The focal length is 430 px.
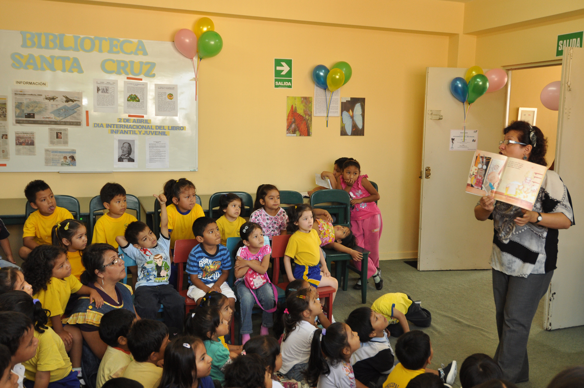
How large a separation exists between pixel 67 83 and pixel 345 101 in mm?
2784

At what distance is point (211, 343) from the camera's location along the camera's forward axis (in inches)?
86.3

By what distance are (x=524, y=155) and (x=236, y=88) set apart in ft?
9.75

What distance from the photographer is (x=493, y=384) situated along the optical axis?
1134 millimetres

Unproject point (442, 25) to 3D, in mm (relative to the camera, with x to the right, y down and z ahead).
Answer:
(1677, -1886, 4816)

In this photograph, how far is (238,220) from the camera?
3.56 m

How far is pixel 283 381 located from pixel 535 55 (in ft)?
12.9

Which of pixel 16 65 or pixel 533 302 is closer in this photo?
pixel 533 302

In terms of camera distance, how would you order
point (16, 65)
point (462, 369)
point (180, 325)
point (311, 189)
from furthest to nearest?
point (311, 189) > point (16, 65) > point (180, 325) > point (462, 369)

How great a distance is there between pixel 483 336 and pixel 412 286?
3.74 ft

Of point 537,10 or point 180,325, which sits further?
point 537,10

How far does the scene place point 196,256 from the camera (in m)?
2.93

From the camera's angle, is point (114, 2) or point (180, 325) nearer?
point (180, 325)

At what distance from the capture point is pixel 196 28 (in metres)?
4.17

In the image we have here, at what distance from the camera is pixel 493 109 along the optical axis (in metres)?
4.71

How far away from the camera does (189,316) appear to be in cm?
235

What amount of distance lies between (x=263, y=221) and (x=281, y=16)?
214 centimetres

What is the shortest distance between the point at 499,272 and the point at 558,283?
1.19 meters

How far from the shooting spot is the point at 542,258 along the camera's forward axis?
2268 mm

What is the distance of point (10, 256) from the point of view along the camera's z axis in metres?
3.24

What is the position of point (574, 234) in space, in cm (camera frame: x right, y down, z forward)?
(211, 30, 322)

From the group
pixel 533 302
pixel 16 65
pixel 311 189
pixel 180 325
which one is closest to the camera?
pixel 533 302

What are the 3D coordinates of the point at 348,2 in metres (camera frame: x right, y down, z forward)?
(0.59, -2.01, 4.52)
